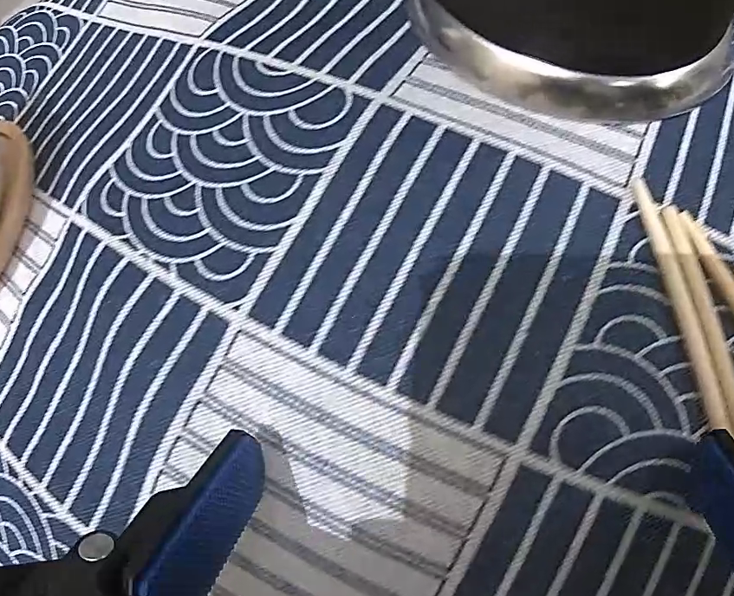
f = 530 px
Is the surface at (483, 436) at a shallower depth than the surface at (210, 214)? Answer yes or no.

Yes.

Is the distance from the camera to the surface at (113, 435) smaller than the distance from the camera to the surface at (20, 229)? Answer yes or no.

Yes.

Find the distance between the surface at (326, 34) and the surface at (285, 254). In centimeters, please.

7.9 centimetres.

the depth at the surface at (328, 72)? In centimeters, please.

15.5 centimetres.

